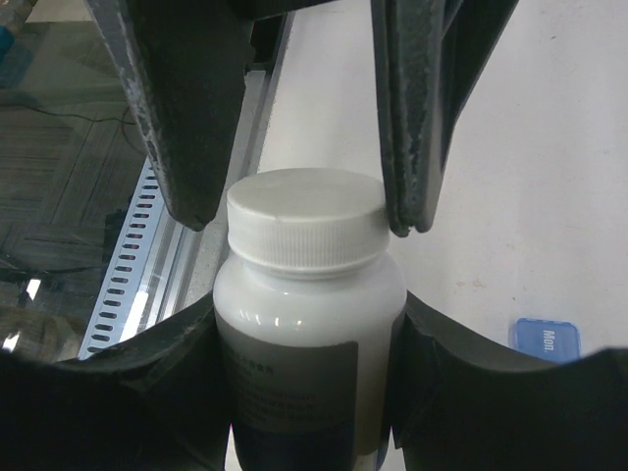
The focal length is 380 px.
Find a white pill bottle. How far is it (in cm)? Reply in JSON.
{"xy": [306, 294], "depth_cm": 8.1}
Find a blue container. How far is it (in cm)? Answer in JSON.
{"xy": [546, 340], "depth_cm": 25.6}
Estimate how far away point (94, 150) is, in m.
1.266
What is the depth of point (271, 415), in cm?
9.2
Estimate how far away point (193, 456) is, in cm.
8.1
